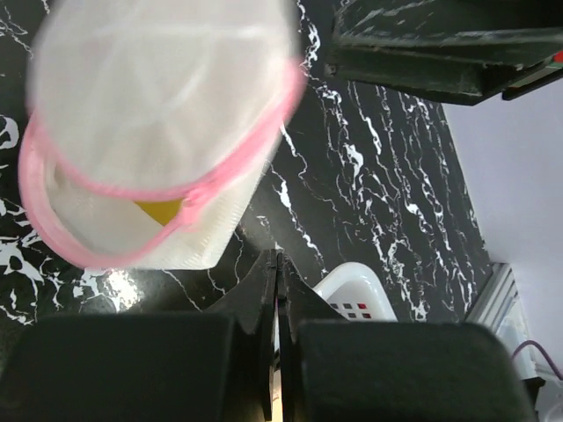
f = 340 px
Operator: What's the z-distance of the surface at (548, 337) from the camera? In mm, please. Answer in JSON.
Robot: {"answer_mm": 747}
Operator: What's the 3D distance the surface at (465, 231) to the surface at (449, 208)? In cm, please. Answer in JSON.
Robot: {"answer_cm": 6.8}
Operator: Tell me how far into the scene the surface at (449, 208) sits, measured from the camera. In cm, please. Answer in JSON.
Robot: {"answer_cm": 57.6}
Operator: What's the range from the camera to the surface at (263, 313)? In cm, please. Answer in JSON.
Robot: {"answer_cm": 8.0}
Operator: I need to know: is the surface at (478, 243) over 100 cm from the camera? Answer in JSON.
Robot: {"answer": false}
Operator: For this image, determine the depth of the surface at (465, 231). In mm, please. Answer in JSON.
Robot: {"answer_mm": 609}
